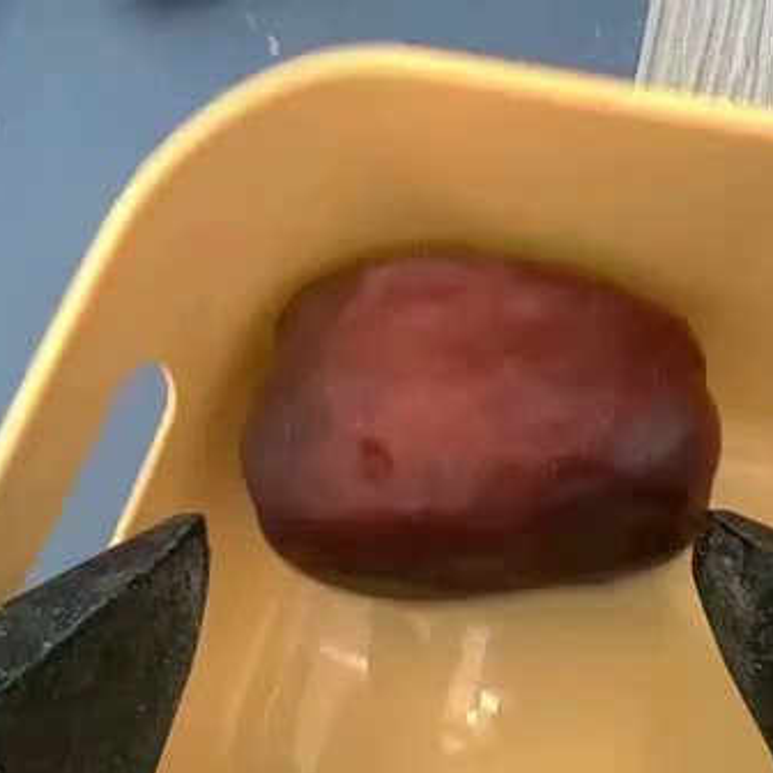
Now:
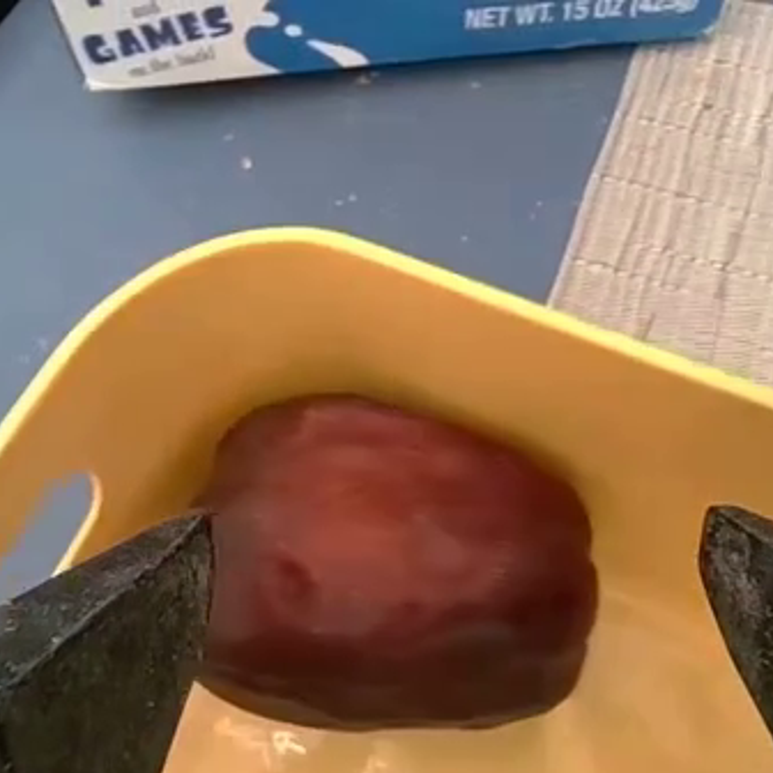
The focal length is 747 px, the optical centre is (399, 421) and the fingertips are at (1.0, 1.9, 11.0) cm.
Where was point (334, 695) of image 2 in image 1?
[432, 569]
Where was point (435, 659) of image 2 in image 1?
[541, 521]
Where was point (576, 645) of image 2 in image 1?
[700, 488]
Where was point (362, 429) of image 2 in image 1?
[432, 287]
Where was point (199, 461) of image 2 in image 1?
[262, 342]
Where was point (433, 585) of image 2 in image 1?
[531, 445]
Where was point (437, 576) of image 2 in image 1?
[534, 436]
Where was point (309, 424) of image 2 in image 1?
[375, 289]
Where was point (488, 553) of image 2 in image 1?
[594, 397]
